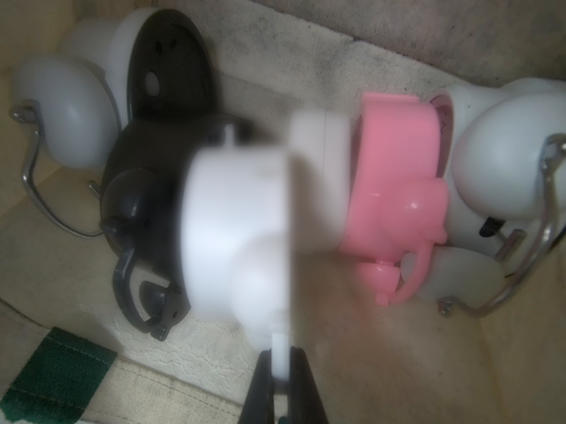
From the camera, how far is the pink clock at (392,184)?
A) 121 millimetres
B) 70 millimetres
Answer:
A)
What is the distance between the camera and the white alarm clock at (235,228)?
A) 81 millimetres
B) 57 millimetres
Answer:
A)
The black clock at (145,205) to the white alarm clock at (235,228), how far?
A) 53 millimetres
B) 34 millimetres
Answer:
B)
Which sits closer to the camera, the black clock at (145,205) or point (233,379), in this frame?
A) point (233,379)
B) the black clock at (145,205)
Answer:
B)
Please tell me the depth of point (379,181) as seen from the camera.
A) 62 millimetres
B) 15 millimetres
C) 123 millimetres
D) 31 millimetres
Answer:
C)
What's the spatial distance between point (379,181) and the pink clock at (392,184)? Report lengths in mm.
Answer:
7 millimetres
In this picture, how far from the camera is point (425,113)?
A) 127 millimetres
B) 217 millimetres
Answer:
A)
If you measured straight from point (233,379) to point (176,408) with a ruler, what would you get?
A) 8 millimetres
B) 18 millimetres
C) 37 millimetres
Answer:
C)
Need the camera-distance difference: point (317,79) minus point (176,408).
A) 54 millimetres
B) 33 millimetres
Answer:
A)
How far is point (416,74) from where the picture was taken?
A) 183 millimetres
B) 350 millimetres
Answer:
A)
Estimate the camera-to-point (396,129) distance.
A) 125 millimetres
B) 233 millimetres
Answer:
A)
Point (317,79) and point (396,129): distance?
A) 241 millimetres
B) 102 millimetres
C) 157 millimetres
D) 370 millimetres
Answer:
B)
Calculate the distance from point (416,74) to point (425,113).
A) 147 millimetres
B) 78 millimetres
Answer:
B)
